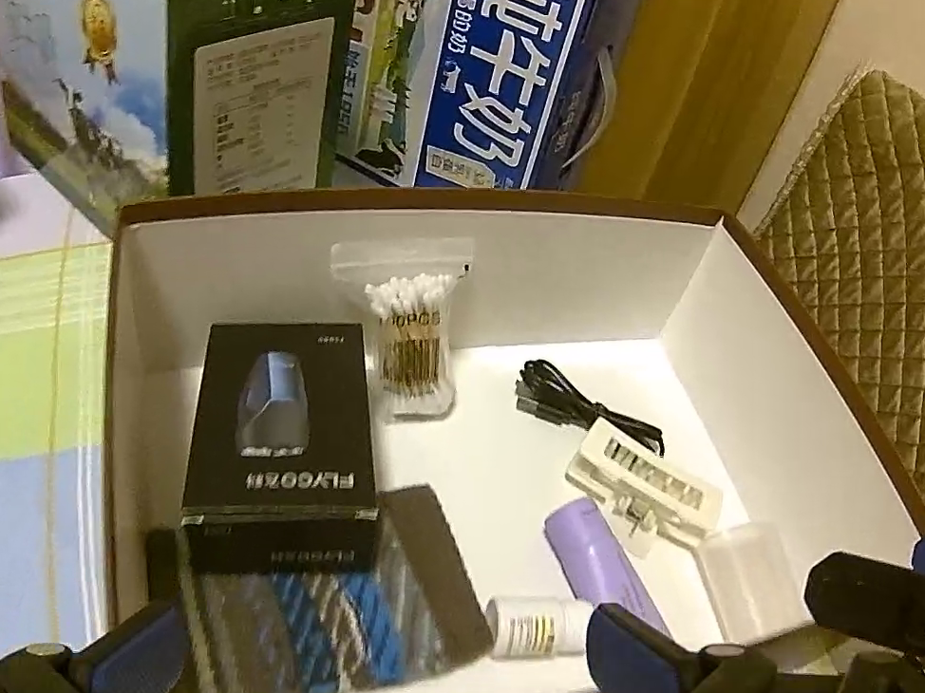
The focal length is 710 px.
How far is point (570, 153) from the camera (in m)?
0.444
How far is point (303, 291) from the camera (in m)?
0.358
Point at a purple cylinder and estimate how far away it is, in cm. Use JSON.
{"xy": [600, 565], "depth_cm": 32.8}
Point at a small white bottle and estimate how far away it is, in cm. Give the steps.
Position in the image: (534, 627)
Endpoints: (538, 659), (539, 597)
Span in pixels = √((539 - 538)² + (659 - 597)²) = 62 px
Actual span ≈ 2.8 cm
Distance from the camera = focal length · actual span / span in pixels = 710 · 2.8 / 62 = 32.1 cm
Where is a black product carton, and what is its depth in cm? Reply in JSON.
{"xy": [282, 446], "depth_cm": 29.9}
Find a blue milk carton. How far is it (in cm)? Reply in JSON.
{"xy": [481, 57], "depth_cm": 40.6}
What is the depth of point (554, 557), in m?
0.353
